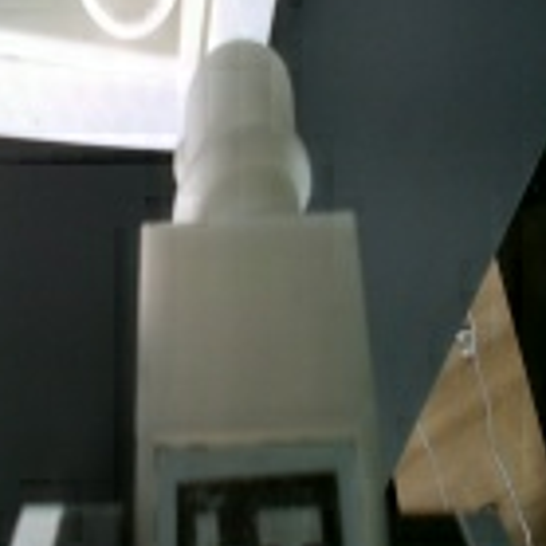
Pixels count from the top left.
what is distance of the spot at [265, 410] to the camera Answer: Roughly 3.0 inches
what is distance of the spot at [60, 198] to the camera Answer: Roughly 10.6 inches
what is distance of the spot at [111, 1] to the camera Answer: Roughly 7.7 inches
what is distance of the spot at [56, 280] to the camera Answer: Roughly 11.6 inches
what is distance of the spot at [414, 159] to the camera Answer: Roughly 11.4 inches
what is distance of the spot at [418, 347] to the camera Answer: Roughly 14.4 inches
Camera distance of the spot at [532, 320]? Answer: Roughly 47.4 inches
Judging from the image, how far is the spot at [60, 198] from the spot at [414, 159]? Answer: Roughly 6.3 inches
